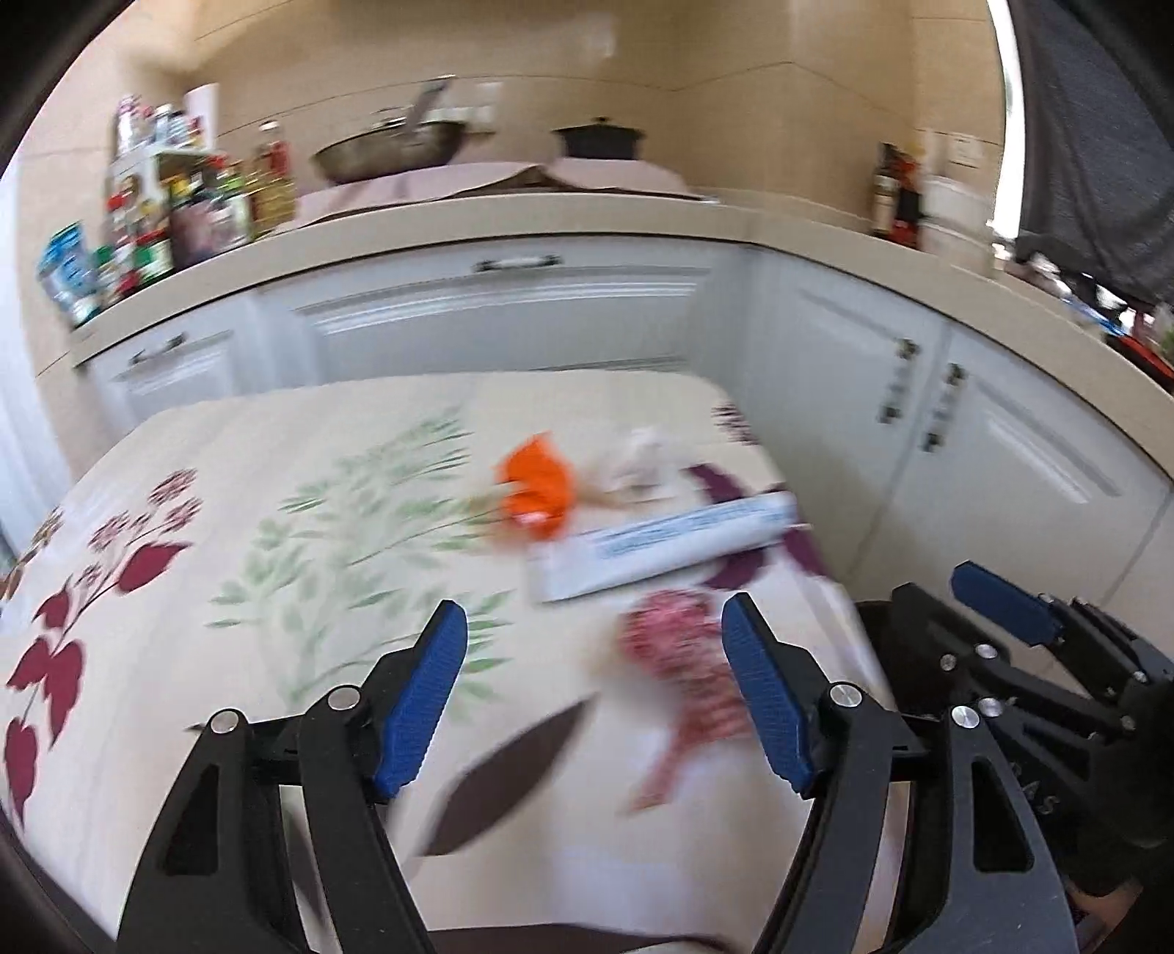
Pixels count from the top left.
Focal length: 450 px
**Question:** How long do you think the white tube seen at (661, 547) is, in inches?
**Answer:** 5.6 in

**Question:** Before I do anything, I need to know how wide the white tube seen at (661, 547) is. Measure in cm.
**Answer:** 2.9 cm

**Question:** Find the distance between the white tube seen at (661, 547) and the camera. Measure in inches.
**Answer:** 8.5 in

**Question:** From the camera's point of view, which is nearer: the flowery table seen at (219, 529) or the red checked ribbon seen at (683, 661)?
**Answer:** the red checked ribbon

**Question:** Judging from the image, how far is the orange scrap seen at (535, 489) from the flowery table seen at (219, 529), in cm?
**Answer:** 23.5 cm

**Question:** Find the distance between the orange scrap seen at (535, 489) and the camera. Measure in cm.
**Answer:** 23.5 cm

